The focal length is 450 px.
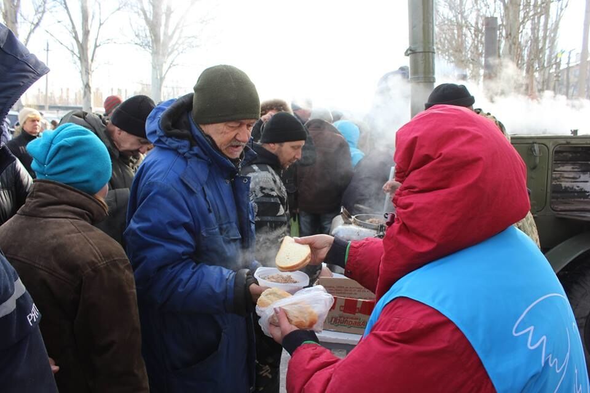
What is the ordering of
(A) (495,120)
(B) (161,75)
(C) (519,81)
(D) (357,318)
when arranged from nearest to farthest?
1. (D) (357,318)
2. (A) (495,120)
3. (C) (519,81)
4. (B) (161,75)

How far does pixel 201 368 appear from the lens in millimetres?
2102

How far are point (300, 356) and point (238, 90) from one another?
132 cm

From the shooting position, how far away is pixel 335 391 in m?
1.27

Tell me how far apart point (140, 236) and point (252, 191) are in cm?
133

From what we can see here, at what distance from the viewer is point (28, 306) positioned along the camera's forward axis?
1.22 m

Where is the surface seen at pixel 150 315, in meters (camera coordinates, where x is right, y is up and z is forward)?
(-0.70, -0.58, 2.18)

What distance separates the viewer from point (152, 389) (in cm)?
222

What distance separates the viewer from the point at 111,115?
3693 millimetres

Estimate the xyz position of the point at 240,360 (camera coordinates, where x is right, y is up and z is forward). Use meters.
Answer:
(-0.27, -0.83, 2.26)

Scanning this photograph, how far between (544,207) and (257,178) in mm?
2819

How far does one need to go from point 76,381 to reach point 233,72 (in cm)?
156

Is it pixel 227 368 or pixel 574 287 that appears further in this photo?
pixel 574 287

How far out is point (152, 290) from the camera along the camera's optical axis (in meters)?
2.02

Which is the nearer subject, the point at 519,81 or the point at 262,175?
the point at 262,175

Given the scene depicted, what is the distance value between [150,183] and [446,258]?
133 centimetres

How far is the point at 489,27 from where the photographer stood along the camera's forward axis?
497 inches

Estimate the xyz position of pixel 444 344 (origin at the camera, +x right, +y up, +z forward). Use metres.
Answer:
(0.38, -0.37, 1.13)

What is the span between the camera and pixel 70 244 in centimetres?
170

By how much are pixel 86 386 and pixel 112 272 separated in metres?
0.50

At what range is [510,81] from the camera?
16.8 m

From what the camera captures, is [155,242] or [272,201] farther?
[272,201]

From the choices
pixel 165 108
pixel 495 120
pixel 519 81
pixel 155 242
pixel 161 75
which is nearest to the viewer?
pixel 155 242
